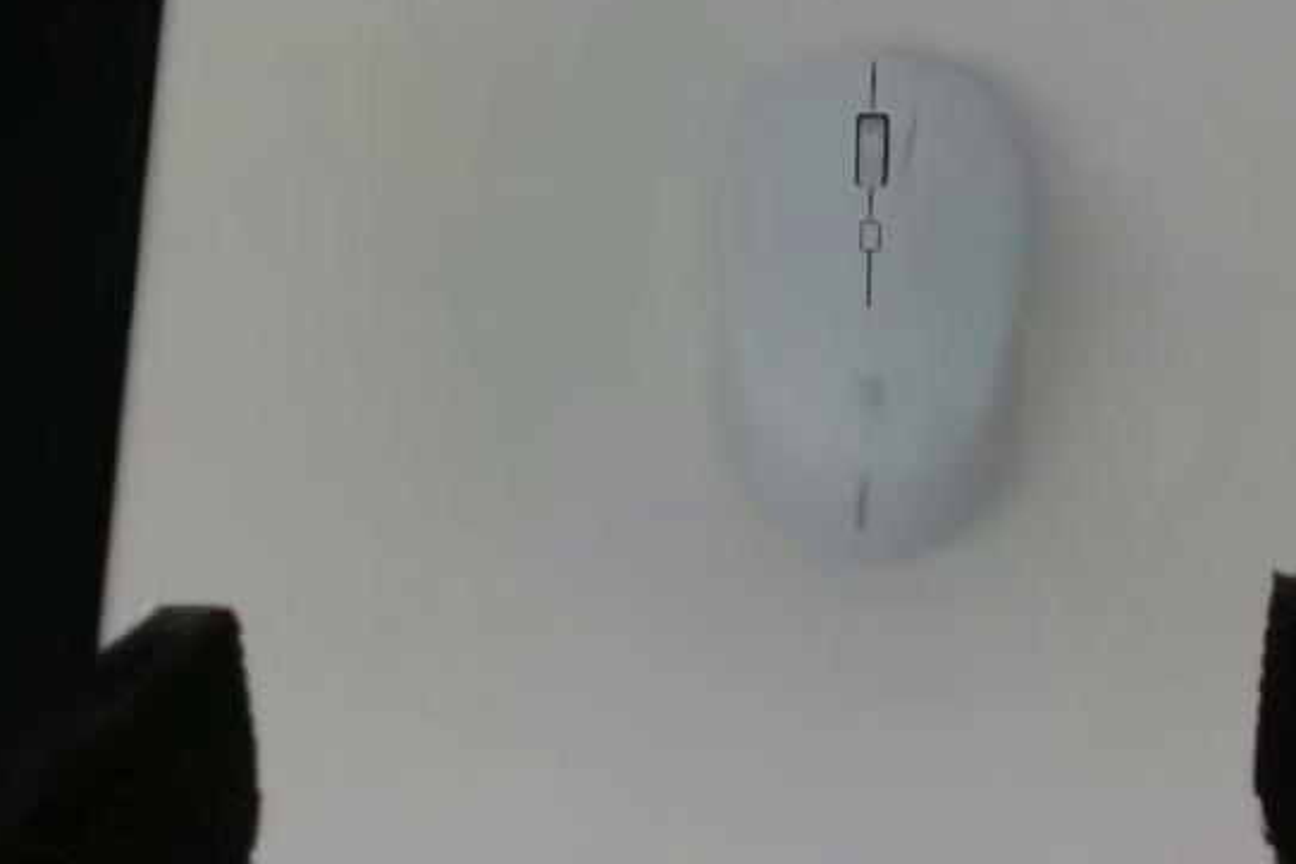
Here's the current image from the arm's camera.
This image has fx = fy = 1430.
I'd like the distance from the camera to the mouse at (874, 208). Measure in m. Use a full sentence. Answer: From the viewpoint of this photo, the mouse at (874, 208) is 0.275 m away.
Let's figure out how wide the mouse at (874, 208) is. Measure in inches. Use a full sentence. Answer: Width-wise, the mouse at (874, 208) comes in at 2.2 in.
